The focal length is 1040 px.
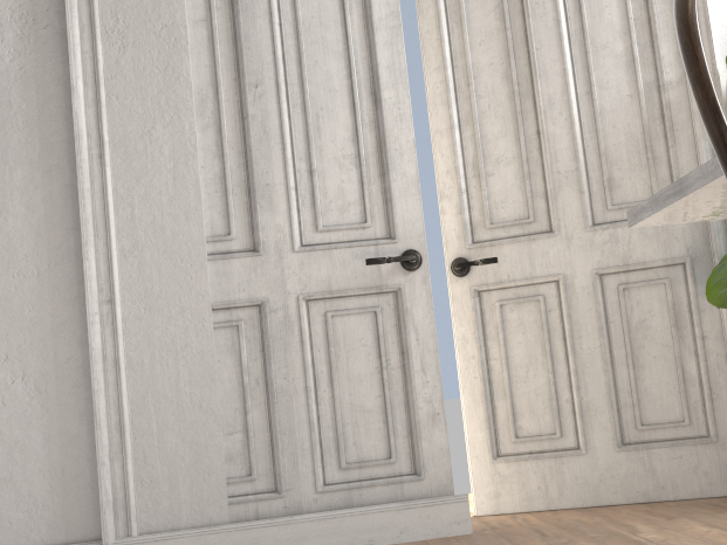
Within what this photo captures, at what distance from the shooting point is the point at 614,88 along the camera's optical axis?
4.02 metres

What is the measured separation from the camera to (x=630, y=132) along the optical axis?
3.99m

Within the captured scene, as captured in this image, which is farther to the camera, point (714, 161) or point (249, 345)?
point (249, 345)

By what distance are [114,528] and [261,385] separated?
68cm

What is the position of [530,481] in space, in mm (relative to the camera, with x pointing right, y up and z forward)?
(650, -811, 4004)

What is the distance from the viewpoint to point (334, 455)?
370 centimetres

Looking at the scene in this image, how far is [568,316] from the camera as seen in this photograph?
3992 millimetres

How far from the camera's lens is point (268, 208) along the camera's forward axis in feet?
12.4

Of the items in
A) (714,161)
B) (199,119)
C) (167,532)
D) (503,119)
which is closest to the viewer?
(714,161)

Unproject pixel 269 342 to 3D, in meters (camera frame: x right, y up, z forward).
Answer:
(-0.33, -0.25, 3.72)

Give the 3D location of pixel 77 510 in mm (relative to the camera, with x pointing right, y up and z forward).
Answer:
(-959, -803, 3607)

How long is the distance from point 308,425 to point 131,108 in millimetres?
1297

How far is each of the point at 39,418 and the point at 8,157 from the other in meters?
0.92

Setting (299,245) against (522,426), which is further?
(522,426)

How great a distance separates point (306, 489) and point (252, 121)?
4.38 ft

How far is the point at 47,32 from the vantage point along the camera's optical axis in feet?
12.5

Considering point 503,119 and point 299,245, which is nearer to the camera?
point 299,245

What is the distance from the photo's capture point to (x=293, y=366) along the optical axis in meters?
3.71

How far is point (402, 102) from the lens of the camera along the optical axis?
12.6ft

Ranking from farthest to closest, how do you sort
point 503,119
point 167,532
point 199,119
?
point 503,119, point 199,119, point 167,532

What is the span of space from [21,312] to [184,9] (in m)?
1.23

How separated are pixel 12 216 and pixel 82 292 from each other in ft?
1.19

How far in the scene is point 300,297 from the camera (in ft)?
12.3
